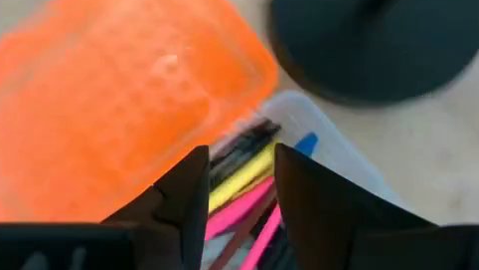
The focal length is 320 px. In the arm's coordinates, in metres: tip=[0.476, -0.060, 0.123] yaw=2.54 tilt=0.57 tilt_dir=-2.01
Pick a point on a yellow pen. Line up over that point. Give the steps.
Yellow pen: pixel (260, 163)
Going straight down, the gripper lands at: (242, 162)
Gap right in the image ≈ 0.012 m
Gap up in the image ≈ -0.002 m
Image right, in the arm's axes = (cos(yaw), sin(yaw)) = (cos(2.54), sin(2.54)) = (-0.824, 0.566)
Image up, in the arm's axes = (-sin(yaw), cos(yaw)) = (-0.566, -0.824)
Move = gap right × image right + gap up × image up = 0.012 × (-0.824, 0.566) + (-0.002) × (-0.566, -0.824) = (-0.009, 0.008) m
New position = tip + move = (0.476, -0.060) + (-0.009, 0.008) = (0.467, -0.052) m
Length of the move = √((-0.009)² + 0.008²) = 0.012 m
Lined up before the move (within 0.02 m)? 0.012 < 0.02, so yes
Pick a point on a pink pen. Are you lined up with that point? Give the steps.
Pink pen: pixel (227, 216)
Going straight down, the gripper lands at: (242, 162)
Gap right in the image ≈ -0.010 m
Gap up in the image ≈ -0.032 m
Image right, in the arm's axes = (cos(yaw), sin(yaw)) = (cos(2.54), sin(2.54)) = (-0.824, 0.566)
Image up, in the arm's axes = (-sin(yaw), cos(yaw)) = (-0.566, -0.824)
Move = gap right × image right + gap up × image up = -0.010 × (-0.824, 0.566) + (-0.032) × (-0.566, -0.824) = (0.026, 0.021) m
New position = tip + move = (0.476, -0.060) + (0.026, 0.021) = (0.502, -0.039) m
Length of the move = √(0.026² + 0.021²) = 0.033 m
Lined up (within 0.02 m)? 0.033 ≥ 0.02, so no
